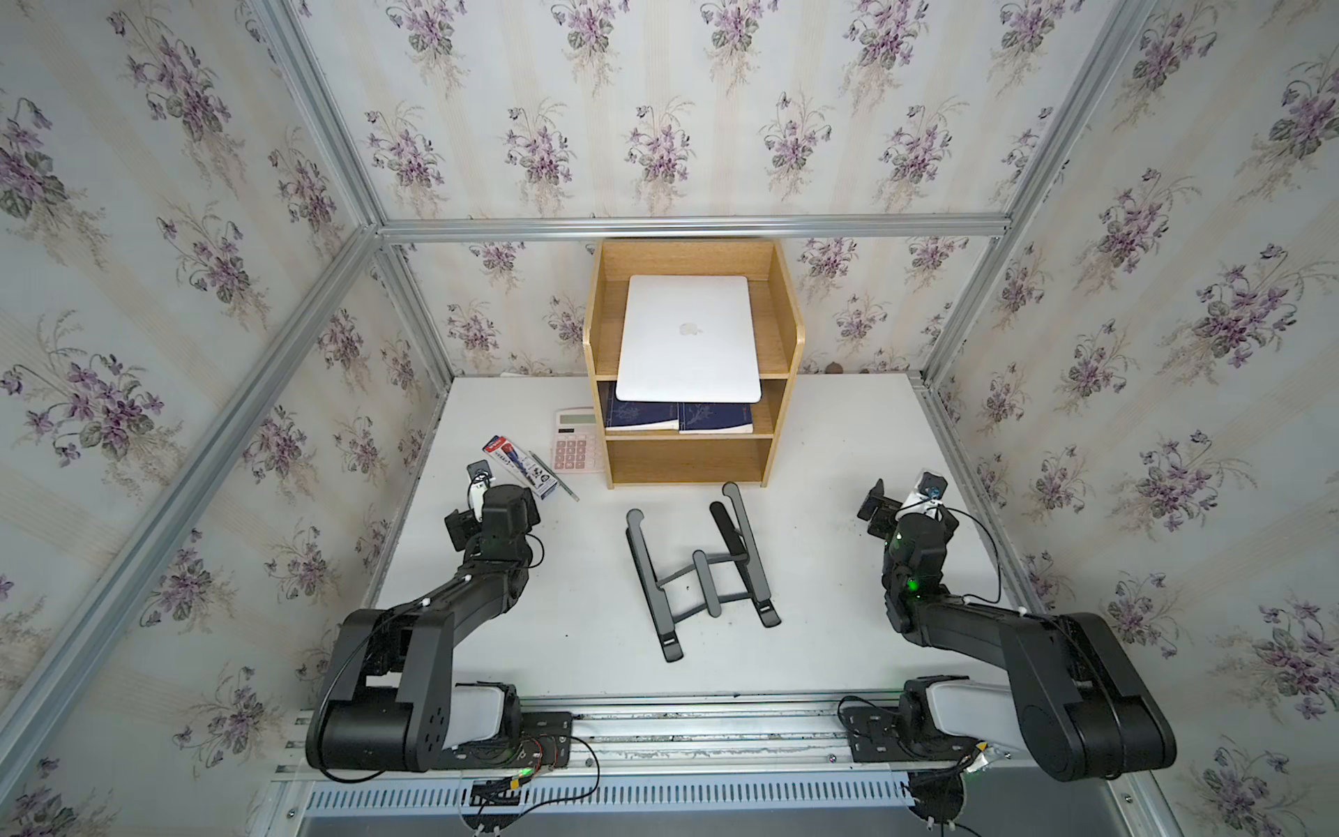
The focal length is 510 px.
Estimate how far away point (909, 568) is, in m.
0.698
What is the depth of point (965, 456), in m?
1.150
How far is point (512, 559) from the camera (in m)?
0.710
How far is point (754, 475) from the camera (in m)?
1.024
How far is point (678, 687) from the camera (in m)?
0.800
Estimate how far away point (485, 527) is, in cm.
69.8
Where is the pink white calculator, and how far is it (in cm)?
(576, 441), 108.1 cm
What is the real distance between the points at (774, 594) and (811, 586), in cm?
6.6
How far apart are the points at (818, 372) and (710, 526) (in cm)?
52.3
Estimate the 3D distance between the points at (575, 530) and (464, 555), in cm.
31.5
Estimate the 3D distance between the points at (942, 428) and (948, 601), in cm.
61.2
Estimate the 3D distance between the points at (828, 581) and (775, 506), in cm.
18.1
